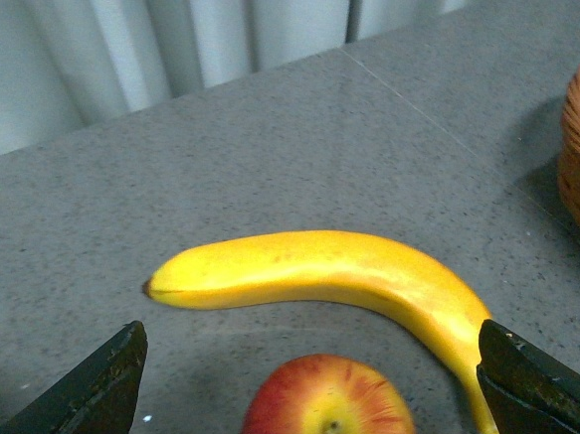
(1) What would it take, sideways and vertically, for the arm to point at the apple at pixel x=325, y=417? Answer in a sentence.
Solution: For a straight-on approach to the apple at pixel x=325, y=417, shift the end effector 11 mm right and 51 mm down.
(2) Figure out whether the wicker basket at pixel x=573, y=158 lies left or right of the hand. Answer in a sentence.
Solution: To center on the wicker basket at pixel x=573, y=158, the arm must translate right.
(3) Distance, please: fingertips to the banana at pixel x=376, y=273. Answer in a sentence.
Solution: The straight-line distance between the gripper tips and the banana at pixel x=376, y=273 is 110 mm.
